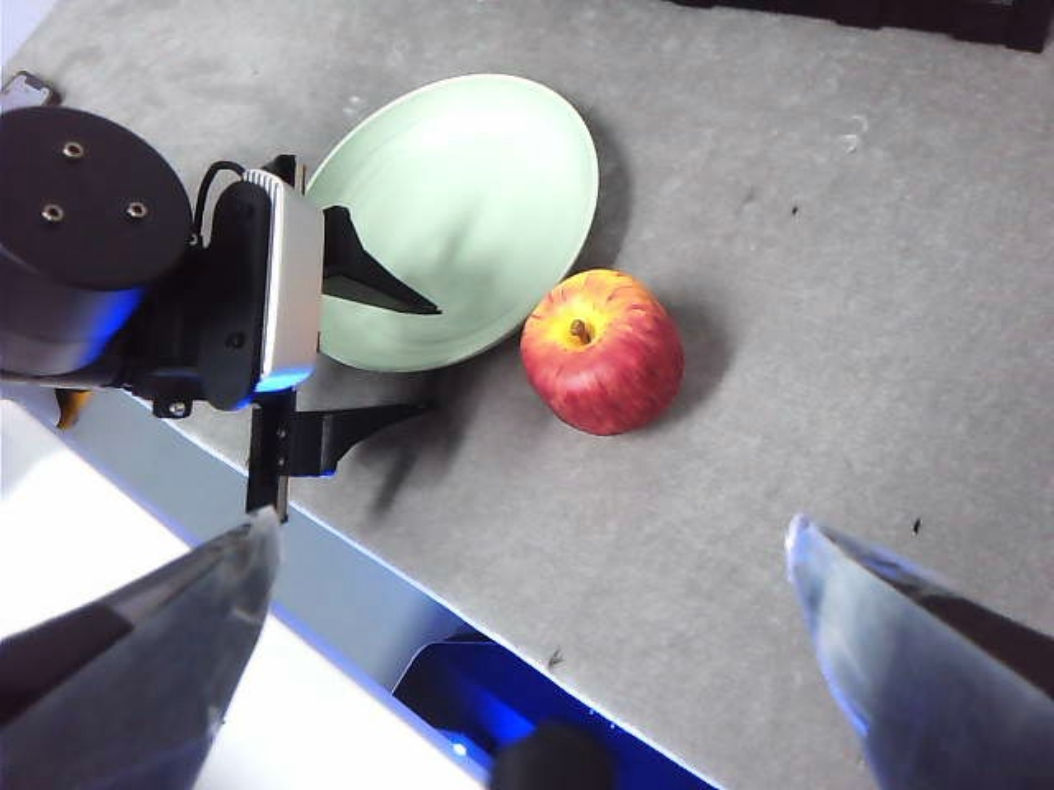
The span of the apple from edge to edge is 7.3 cm.
Of the apple and the green plate, the one nearer the lens is the apple.
